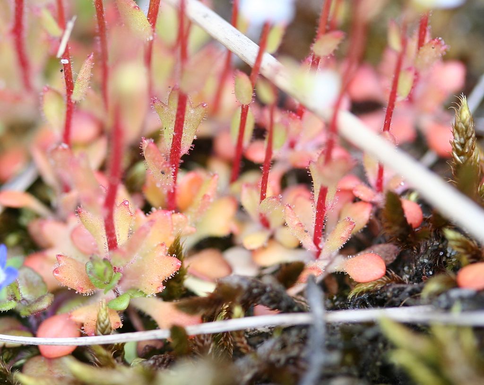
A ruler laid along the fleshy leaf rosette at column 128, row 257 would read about 1.7 cm.
